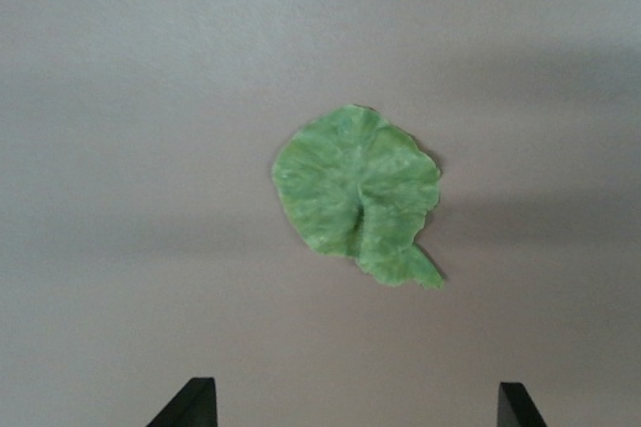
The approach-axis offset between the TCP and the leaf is 18.8 cm.
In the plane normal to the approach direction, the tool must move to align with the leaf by 1.2 cm left and 7.4 cm up.
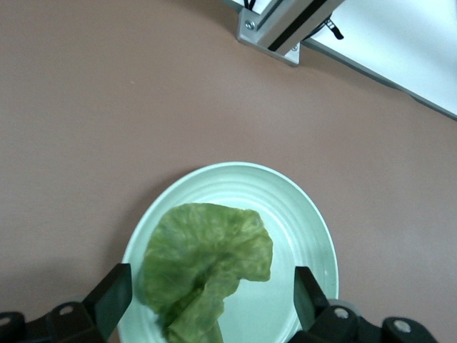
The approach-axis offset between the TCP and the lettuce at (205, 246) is 4.2 cm.
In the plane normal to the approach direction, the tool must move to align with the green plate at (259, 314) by 3.6 cm right and 6.8 cm down.
